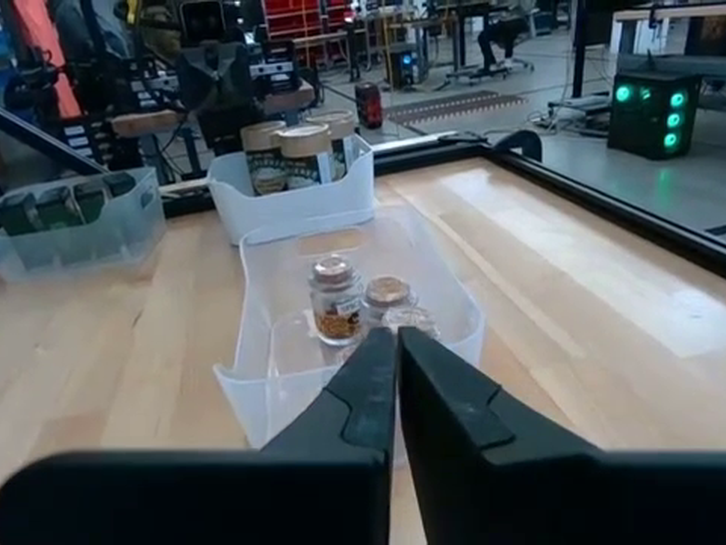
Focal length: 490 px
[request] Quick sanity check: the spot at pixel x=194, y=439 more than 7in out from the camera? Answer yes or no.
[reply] yes
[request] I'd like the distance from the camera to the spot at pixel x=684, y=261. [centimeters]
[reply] roughly 42.6cm
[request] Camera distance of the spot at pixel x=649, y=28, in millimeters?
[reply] roughly 3511mm
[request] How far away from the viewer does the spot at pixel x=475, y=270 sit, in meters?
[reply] roughly 0.452m
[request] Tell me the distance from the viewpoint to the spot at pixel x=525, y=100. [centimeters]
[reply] roughly 432.6cm
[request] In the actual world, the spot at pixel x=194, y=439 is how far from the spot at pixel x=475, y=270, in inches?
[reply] roughly 10.9in
